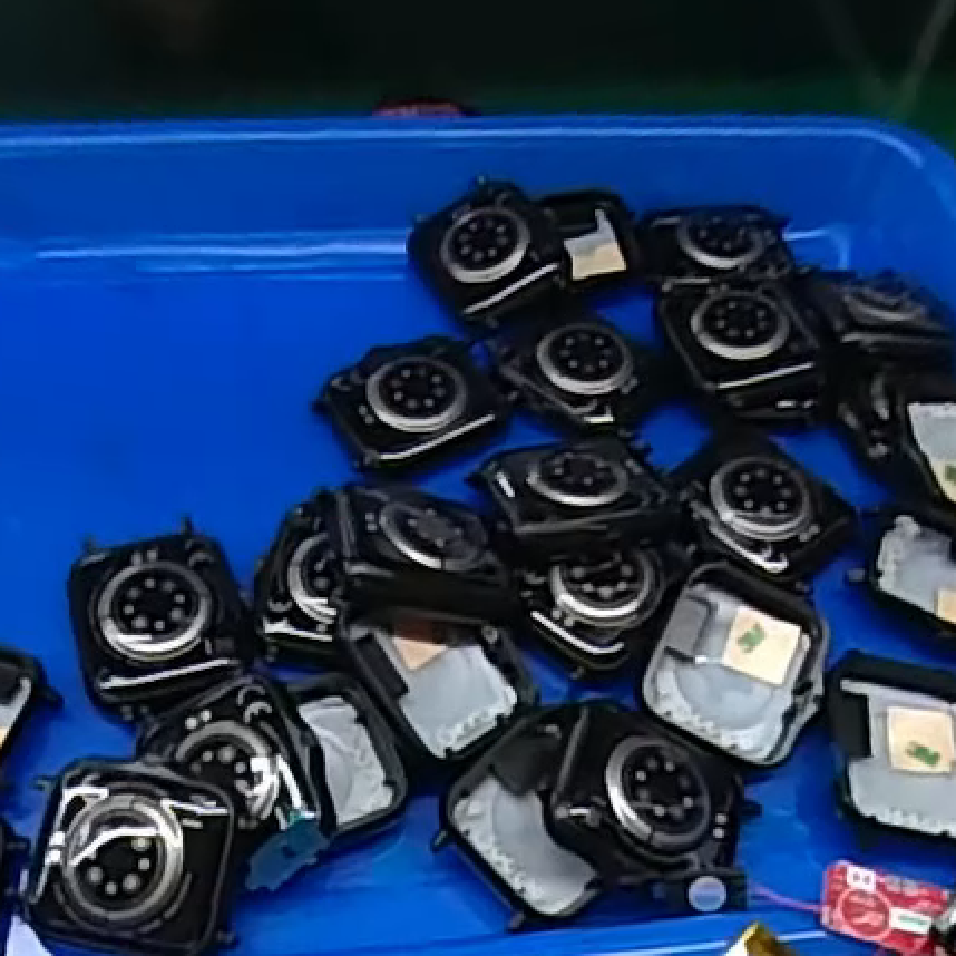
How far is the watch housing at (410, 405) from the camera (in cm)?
33.0
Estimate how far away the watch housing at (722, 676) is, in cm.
29.5
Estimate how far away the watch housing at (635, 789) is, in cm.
26.4
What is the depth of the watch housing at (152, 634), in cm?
28.9
